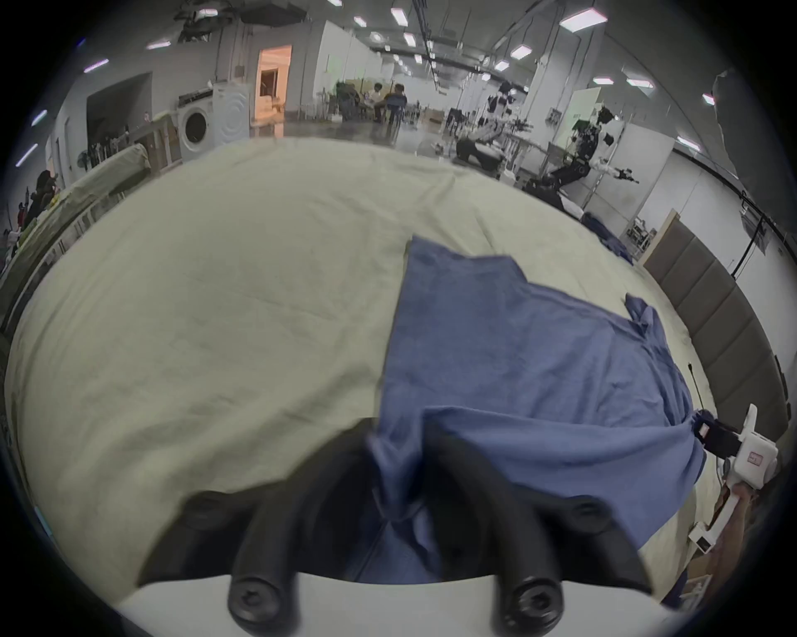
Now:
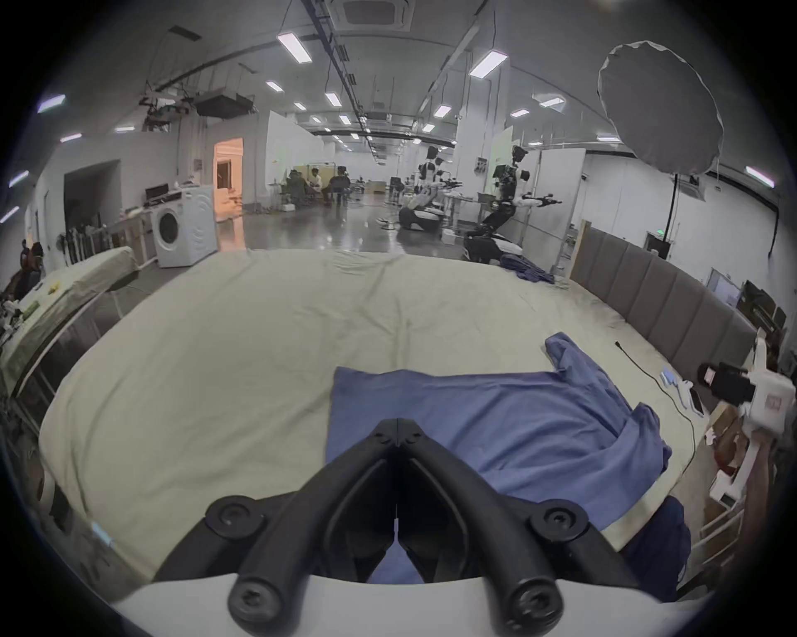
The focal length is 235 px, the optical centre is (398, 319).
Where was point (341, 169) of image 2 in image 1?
[399, 87]
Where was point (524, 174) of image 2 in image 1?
[608, 138]
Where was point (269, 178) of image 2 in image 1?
[317, 88]
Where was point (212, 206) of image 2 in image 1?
[250, 108]
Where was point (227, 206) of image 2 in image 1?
[268, 113]
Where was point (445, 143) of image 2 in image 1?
[516, 87]
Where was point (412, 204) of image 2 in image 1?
[474, 135]
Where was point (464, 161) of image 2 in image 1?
[536, 109]
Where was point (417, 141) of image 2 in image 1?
[487, 77]
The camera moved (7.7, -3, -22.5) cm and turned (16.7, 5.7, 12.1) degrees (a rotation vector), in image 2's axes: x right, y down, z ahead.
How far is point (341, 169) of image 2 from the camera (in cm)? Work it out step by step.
Match in image 1: (399, 87)
Lens distortion: too large to triangulate
Depth ≈ 563.6 cm
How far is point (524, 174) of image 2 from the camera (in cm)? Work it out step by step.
Match in image 1: (608, 138)
Lens distortion: too large to triangulate
Depth ≈ 203.5 cm
